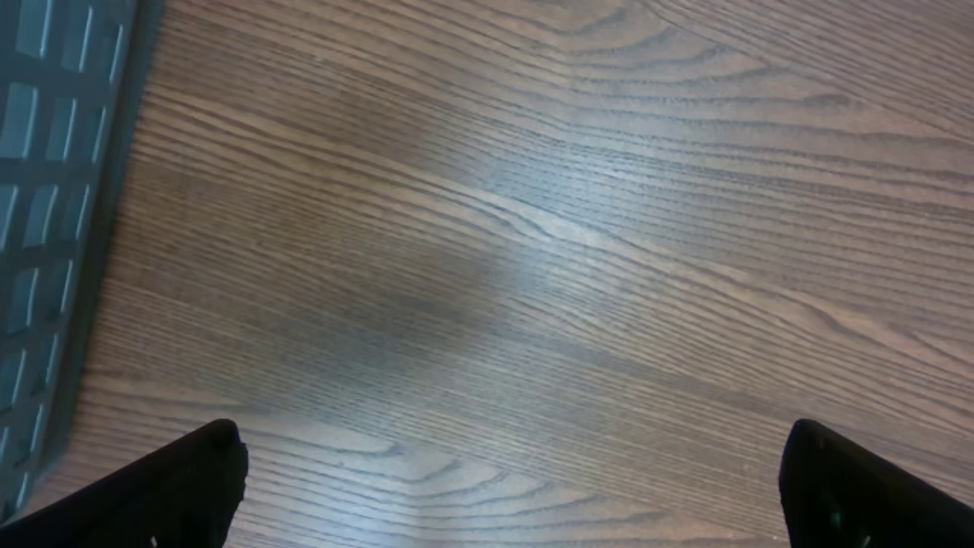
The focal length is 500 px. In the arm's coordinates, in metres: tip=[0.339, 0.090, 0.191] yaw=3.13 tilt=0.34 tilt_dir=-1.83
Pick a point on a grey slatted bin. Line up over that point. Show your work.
Grey slatted bin: pixel (76, 43)
Where the gripper would land: (458, 291)
Gap right in the image ≈ -0.150 m
Gap up in the image ≈ 0.109 m
Image right, in the arm's axes = (cos(yaw), sin(yaw)) = (cos(3.13), sin(3.13)) = (-1.000, 0.012)
Image up, in the arm's axes = (-sin(yaw), cos(yaw)) = (-0.012, -1.000)
Move = gap right × image right + gap up × image up = -0.150 × (-1.000, 0.012) + 0.109 × (-0.012, -1.000) = (0.149, -0.111) m
Target = tip + move = (0.339, 0.090) + (0.149, -0.111) = (0.488, -0.021) m
Distance to move = √(0.149² + (-0.111)²) = 0.186 m
Lined up already (within 0.02 m)? 0.186 ≥ 0.02, so no
